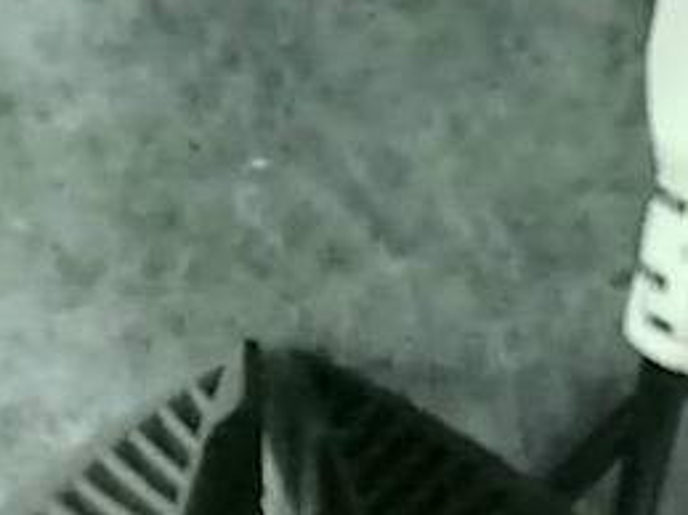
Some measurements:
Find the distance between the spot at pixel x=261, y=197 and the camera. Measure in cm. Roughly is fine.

Seen from the camera, the spot at pixel x=261, y=197 lies at a depth of 12 centimetres.

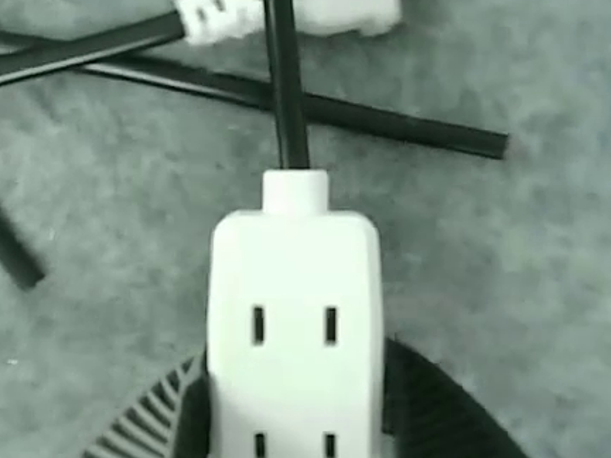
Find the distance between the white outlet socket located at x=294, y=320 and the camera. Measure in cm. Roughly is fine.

Seen from the camera, the white outlet socket located at x=294, y=320 lies at a depth of 11 centimetres.

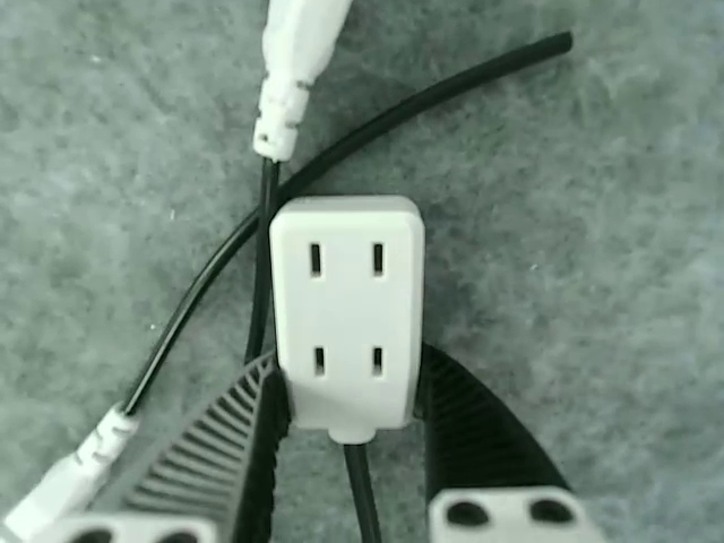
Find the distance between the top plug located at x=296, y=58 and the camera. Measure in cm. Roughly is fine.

Seen from the camera, the top plug located at x=296, y=58 lies at a depth of 9 centimetres.

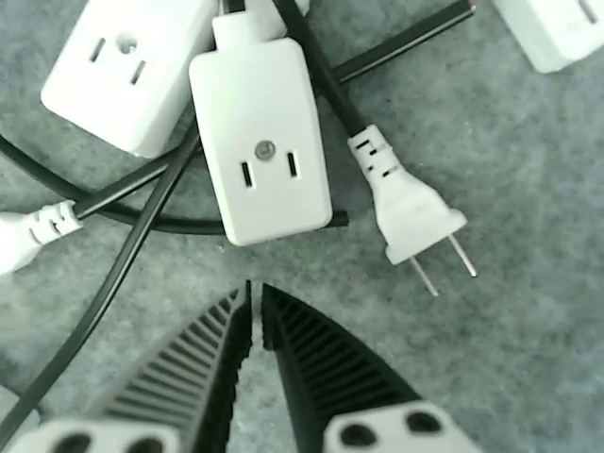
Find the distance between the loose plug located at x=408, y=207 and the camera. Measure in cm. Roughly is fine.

Seen from the camera, the loose plug located at x=408, y=207 lies at a depth of 12 centimetres.

